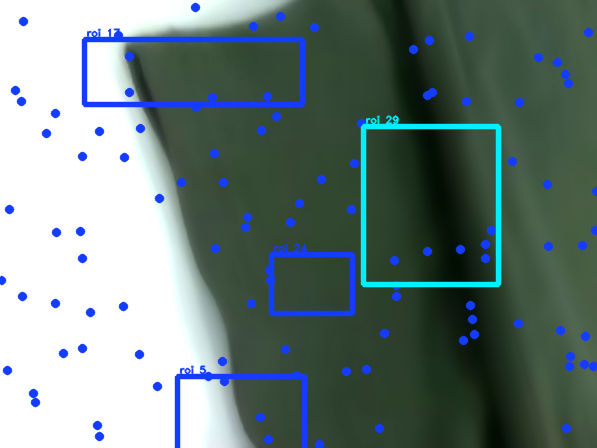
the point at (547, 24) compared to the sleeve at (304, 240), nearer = The sleeve at (304, 240)
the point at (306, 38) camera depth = 245 millimetres
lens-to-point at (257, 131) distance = 224 millimetres
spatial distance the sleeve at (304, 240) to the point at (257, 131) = 31 millimetres
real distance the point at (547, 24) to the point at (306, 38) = 109 millimetres
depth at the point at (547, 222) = 268 millimetres
